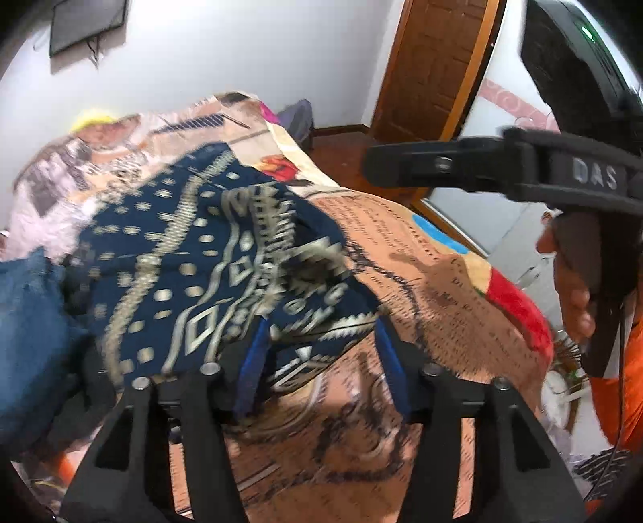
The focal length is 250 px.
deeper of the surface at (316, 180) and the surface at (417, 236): The surface at (316, 180)
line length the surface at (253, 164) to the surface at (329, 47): 147.5 centimeters
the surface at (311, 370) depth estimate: 15.2 centimeters
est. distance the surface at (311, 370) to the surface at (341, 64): 199.0 centimeters
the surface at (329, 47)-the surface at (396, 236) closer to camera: The surface at (396, 236)
